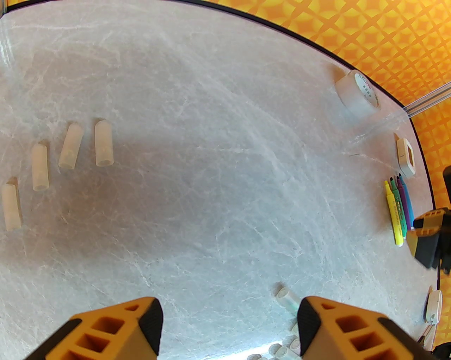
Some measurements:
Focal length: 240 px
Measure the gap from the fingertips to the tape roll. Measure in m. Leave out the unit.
0.390
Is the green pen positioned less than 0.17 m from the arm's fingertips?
no
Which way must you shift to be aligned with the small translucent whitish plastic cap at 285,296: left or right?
right
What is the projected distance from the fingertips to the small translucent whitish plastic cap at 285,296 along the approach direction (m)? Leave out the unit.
0.077
